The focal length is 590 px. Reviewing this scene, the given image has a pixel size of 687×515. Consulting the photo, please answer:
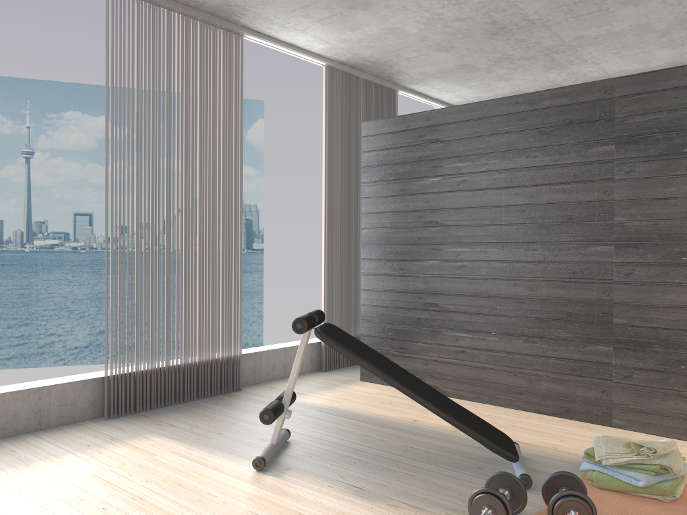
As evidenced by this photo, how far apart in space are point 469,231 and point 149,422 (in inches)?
98.5

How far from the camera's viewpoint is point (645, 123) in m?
3.52

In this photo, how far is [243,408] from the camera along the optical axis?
13.3 feet

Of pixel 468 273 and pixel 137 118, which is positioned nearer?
pixel 137 118

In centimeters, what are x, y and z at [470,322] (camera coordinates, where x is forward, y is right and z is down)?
(427, 91, 47)

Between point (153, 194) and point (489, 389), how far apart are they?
105 inches

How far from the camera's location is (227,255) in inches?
177

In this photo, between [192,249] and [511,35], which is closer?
[192,249]

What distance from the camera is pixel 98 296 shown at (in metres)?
31.3

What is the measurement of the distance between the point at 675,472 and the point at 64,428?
327 cm

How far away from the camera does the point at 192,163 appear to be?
13.8 ft

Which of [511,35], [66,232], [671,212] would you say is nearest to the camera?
[671,212]

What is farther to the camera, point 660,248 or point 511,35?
point 511,35

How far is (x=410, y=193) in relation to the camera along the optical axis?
4.60 m

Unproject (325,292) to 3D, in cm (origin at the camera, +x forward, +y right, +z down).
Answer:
(528, -16, 31)

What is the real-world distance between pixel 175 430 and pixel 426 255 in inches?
85.4

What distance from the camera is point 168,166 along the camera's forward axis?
13.5ft

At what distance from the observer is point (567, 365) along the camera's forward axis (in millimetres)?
3823

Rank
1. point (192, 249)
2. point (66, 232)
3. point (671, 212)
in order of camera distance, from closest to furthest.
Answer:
point (671, 212), point (192, 249), point (66, 232)

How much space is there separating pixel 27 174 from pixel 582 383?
105ft

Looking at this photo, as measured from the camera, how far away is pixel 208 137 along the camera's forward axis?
4.32m

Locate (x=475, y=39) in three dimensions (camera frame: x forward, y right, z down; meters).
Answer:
(4.73, 1.05, -1.73)

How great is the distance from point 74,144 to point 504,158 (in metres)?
31.1
